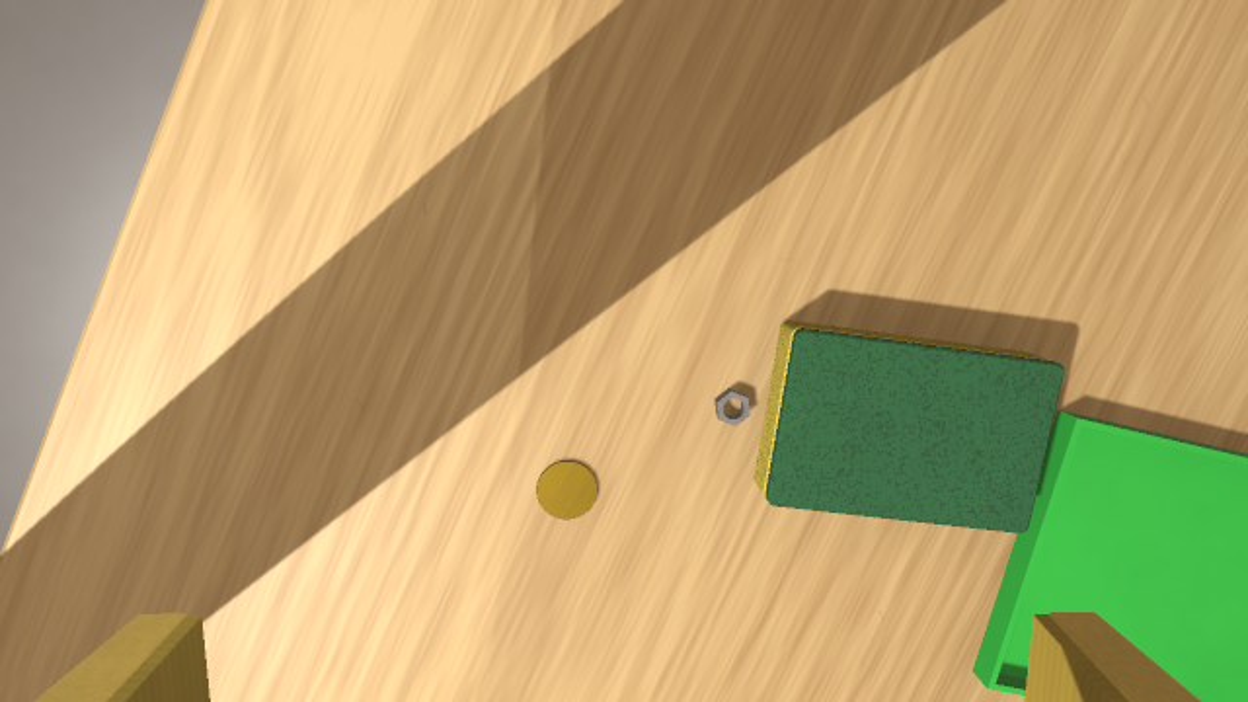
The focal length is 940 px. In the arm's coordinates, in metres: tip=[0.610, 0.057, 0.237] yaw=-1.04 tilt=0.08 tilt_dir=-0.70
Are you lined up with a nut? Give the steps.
Nut: pixel (740, 414)
Spot straight below the gripper: (564, 314)
Error right in the picture ≈ 0.071 m
Error up in the picture ≈ -0.042 m
Picture right, in the arm's axes = (cos(yaw), sin(yaw)) = (cos(-1.04), sin(-1.04)) = (0.506, -0.862)
Picture up, in the arm's axes = (-sin(yaw), cos(yaw)) = (0.862, 0.506)
Move = error right * picture right + error up * picture up = 0.071 * (0.506, -0.862) + (-0.042) * (0.862, 0.506) = (0.000, -0.082) m
New position = tip + move = (0.610, 0.057) + (0.000, -0.082) = (0.610, -0.025) m
Distance to move = sqrt(0.000^2 + (-0.082)^2) = 0.082 m
Lined up (within 0.02 m)? 0.082 >= 0.02, so no
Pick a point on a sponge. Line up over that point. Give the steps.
Sponge: pixel (905, 428)
Spot straight below the gripper: (564, 314)
Error right in the picture ≈ 0.132 m
Error up in the picture ≈ -0.042 m
Picture right, in the arm's axes = (cos(yaw), sin(yaw)) = (cos(-1.04), sin(-1.04)) = (0.506, -0.862)
Picture up, in the arm's axes = (-sin(yaw), cos(yaw)) = (0.862, 0.506)
Move = error right * picture right + error up * picture up = 0.132 * (0.506, -0.862) + (-0.042) * (0.862, 0.506) = (0.031, -0.135) m
New position = tip + move = (0.610, 0.057) + (0.031, -0.135) = (0.641, -0.078) m
Distance to move = sqrt(0.031^2 + (-0.135)^2) = 0.139 m
Lined up to begin with (within 0.02 m)? 0.139 >= 0.02, so no
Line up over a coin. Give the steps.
Coin: pixel (566, 490)
Spot straight below the gripper: (564, 314)
Error right in the picture ≈ 0.001 m
Error up in the picture ≈ -0.072 m
Picture right, in the arm's axes = (cos(yaw), sin(yaw)) = (cos(-1.04), sin(-1.04)) = (0.506, -0.862)
Picture up, in the arm's axes = (-sin(yaw), cos(yaw)) = (0.862, 0.506)
Move = error right * picture right + error up * picture up = 0.001 * (0.506, -0.862) + (-0.072) * (0.862, 0.506) = (-0.062, -0.037) m
New position = tip + move = (0.610, 0.057) + (-0.062, -0.037) = (0.548, 0.020) m
Distance to move = sqrt((-0.062)^2 + (-0.037)^2) = 0.072 m
Lined up to begin with (within 0.02 m)? 0.072 >= 0.02, so no
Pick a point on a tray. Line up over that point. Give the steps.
Tray: pixel (1131, 554)
Spot straight below the gripper: (564, 314)
Error right in the picture ≈ 0.246 m
Error up in the picture ≈ -0.108 m
Picture right, in the arm's axes = (cos(yaw), sin(yaw)) = (cos(-1.04), sin(-1.04)) = (0.506, -0.862)
Picture up, in the arm's axes = (-sin(yaw), cos(yaw)) = (0.862, 0.506)
Move = error right * picture right + error up * picture up = 0.246 * (0.506, -0.862) + (-0.108) * (0.862, 0.506) = (0.031, -0.267) m
New position = tip + move = (0.610, 0.057) + (0.031, -0.267) = (0.641, -0.210) m
Distance to move = sqrt(0.031^2 + (-0.267)^2) = 0.269 m
Lined up to begin with (within 0.02 m)? 0.269 >= 0.02, so no
